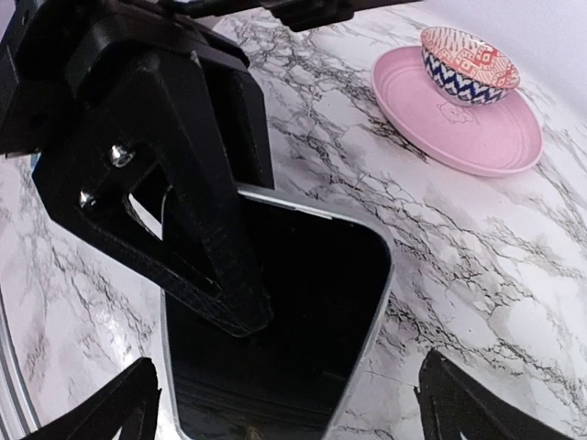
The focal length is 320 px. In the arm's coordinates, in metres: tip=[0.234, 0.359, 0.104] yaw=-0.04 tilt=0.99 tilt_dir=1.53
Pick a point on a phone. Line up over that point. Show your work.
Phone: at (312, 303)
Going straight down, the gripper lands at: (289, 378)
Gap right in the image ~ 0.007 m
Gap up in the image ~ 0.021 m
Image right, in the arm's axes = (cos(yaw), sin(yaw)) = (cos(-0.04), sin(-0.04)) = (0.999, -0.040)
Image up, in the arm's axes = (-sin(yaw), cos(yaw)) = (0.040, 0.999)
Move = gap right * image right + gap up * image up = 0.007 * (0.999, -0.040) + 0.021 * (0.040, 0.999) = (0.008, 0.021) m
Target = tip + move = (0.234, 0.359) + (0.008, 0.021) = (0.242, 0.380) m
Length of the move = sqrt(0.008**2 + 0.021**2) = 0.022 m
Already lined up (within 0.02 m)? 0.022 >= 0.02, so no
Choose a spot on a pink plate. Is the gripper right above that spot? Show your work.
Pink plate: at (477, 148)
Going straight down, the gripper lands at: (289, 378)
Gap right in the image ~ 0.187 m
Gap up in the image ~ 0.191 m
Image right, in the arm's axes = (cos(yaw), sin(yaw)) = (cos(-0.04), sin(-0.04)) = (0.999, -0.040)
Image up, in the arm's axes = (-sin(yaw), cos(yaw)) = (0.040, 0.999)
Move = gap right * image right + gap up * image up = 0.187 * (0.999, -0.040) + 0.191 * (0.040, 0.999) = (0.194, 0.183) m
Target = tip + move = (0.234, 0.359) + (0.194, 0.183) = (0.428, 0.542) m
Length of the move = sqrt(0.194**2 + 0.183**2) = 0.267 m
Lined up (within 0.02 m)? 0.267 >= 0.02, so no
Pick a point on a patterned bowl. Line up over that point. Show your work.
Patterned bowl: at (468, 64)
Going straight down, the gripper lands at: (289, 378)
Gap right in the image ~ 0.221 m
Gap up in the image ~ 0.311 m
Image right, in the arm's axes = (cos(yaw), sin(yaw)) = (cos(-0.04), sin(-0.04)) = (0.999, -0.040)
Image up, in the arm's axes = (-sin(yaw), cos(yaw)) = (0.040, 0.999)
Move = gap right * image right + gap up * image up = 0.221 * (0.999, -0.040) + 0.311 * (0.040, 0.999) = (0.233, 0.302) m
Target = tip + move = (0.234, 0.359) + (0.233, 0.302) = (0.467, 0.661) m
Length of the move = sqrt(0.233**2 + 0.302**2) = 0.381 m
Already lined up (within 0.02 m)? 0.381 >= 0.02, so no
